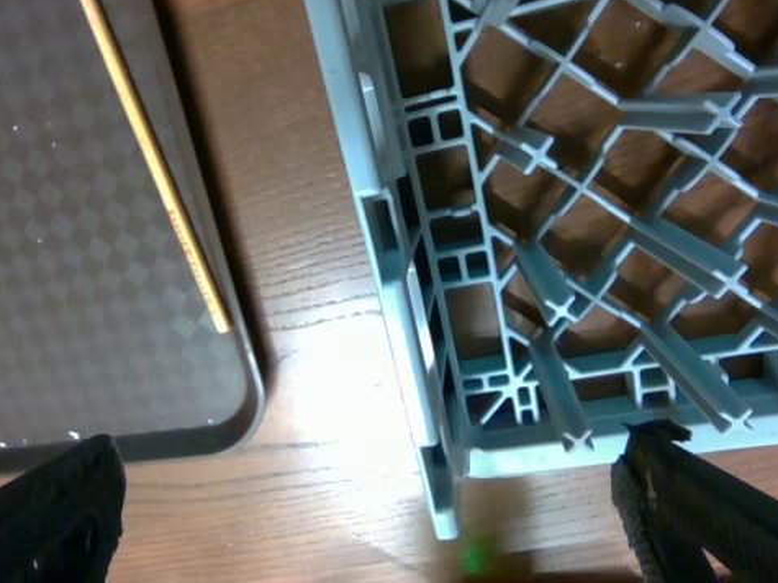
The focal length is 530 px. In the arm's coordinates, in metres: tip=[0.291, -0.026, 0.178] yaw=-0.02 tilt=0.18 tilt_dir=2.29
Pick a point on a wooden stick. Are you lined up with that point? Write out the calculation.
Wooden stick: pixel (177, 225)
Spot straight below the gripper: (394, 313)
Error right in the picture ≈ -0.124 m
Error up in the picture ≈ 0.009 m
Picture right, in the arm's axes = (cos(yaw), sin(yaw)) = (cos(-0.02), sin(-0.02)) = (1.000, -0.020)
Picture up, in the arm's axes = (-sin(yaw), cos(yaw)) = (0.020, 1.000)
Move = error right × picture right + error up × picture up = -0.124 × (1.000, -0.020) + 0.009 × (0.020, 1.000) = (-0.124, 0.011) m
New position = tip + move = (0.291, -0.026) + (-0.124, 0.011) = (0.167, -0.015) m
Length of the move = √((-0.124)² + 0.011²) = 0.124 m
Lined up (within 0.02 m)? 0.124 ≥ 0.02, so no
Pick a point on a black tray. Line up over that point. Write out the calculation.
Black tray: pixel (28, 331)
Spot straight below the gripper: (394, 313)
Error right in the picture ≈ -0.230 m
Error up in the picture ≈ -0.062 m
Picture right, in the arm's axes = (cos(yaw), sin(yaw)) = (cos(-0.02), sin(-0.02)) = (1.000, -0.020)
Picture up, in the arm's axes = (-sin(yaw), cos(yaw)) = (0.020, 1.000)
Move = error right × picture right + error up × picture up = -0.230 × (1.000, -0.020) + (-0.062) × (0.020, 1.000) = (-0.231, -0.057) m
New position = tip + move = (0.291, -0.026) + (-0.231, -0.057) = (0.060, -0.083) m
Length of the move = √((-0.231)² + (-0.057)²) = 0.238 m
Lined up before the move (within 0.02 m)? 0.238 ≥ 0.02, so no
